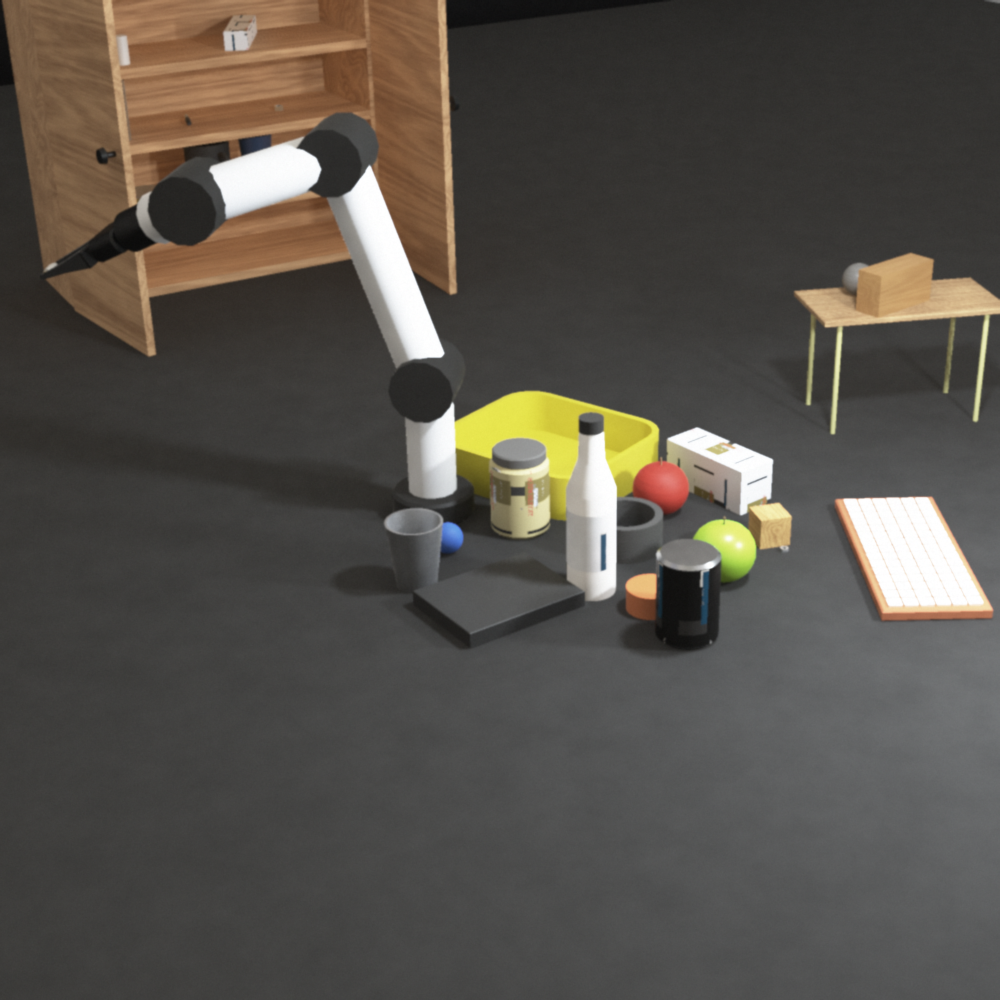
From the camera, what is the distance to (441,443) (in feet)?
7.05

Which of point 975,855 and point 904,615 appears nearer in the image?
point 975,855

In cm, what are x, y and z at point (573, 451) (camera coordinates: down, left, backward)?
(-7.1, -10.7, -238.0)

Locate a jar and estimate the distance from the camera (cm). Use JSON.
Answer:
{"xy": [519, 488], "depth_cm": 210.3}

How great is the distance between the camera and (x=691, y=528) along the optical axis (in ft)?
7.08

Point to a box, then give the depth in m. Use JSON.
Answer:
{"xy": [498, 599], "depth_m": 1.961}

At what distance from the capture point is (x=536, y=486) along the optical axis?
6.920ft

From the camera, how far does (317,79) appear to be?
3.29 meters

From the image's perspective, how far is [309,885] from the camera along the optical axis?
1529 millimetres

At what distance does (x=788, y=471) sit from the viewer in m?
2.31

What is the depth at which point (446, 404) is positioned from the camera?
6.890ft

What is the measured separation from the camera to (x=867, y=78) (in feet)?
15.08

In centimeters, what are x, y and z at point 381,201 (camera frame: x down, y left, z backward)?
(-37.2, 14.8, -204.0)

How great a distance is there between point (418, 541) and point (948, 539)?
67.5 cm

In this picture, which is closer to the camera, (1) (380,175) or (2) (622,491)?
(2) (622,491)

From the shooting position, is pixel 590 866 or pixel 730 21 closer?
pixel 590 866

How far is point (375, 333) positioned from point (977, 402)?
102.8 cm

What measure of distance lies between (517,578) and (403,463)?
421 mm

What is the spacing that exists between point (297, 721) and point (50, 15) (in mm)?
1482
